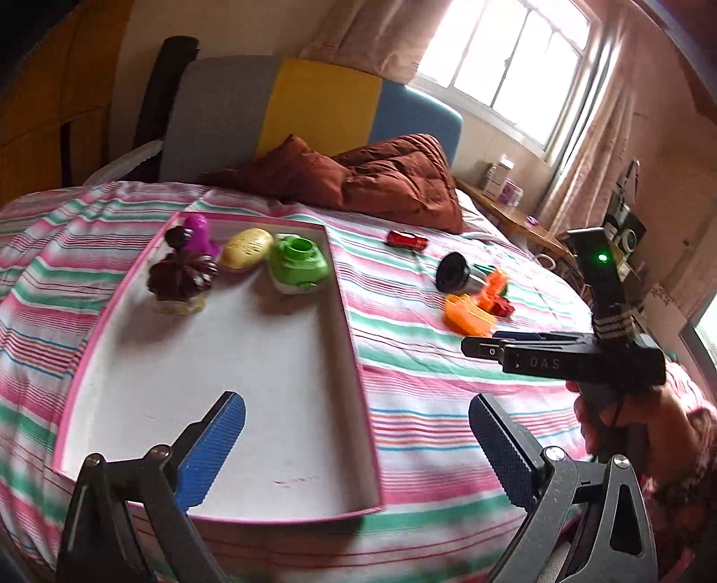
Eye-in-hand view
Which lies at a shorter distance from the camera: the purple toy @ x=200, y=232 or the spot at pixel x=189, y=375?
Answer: The spot at pixel x=189, y=375.
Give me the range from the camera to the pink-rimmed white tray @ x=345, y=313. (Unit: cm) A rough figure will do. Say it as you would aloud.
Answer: Twenty-one centimetres.
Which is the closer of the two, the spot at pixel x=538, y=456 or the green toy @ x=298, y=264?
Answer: The spot at pixel x=538, y=456.
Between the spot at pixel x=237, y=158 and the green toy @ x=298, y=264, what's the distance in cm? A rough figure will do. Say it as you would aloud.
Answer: Eighty-two centimetres.
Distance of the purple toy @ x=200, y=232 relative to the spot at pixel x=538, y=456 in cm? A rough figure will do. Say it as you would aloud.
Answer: Thirty centimetres.
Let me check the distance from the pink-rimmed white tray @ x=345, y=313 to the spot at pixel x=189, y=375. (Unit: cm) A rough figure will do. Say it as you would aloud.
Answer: Thirteen centimetres.
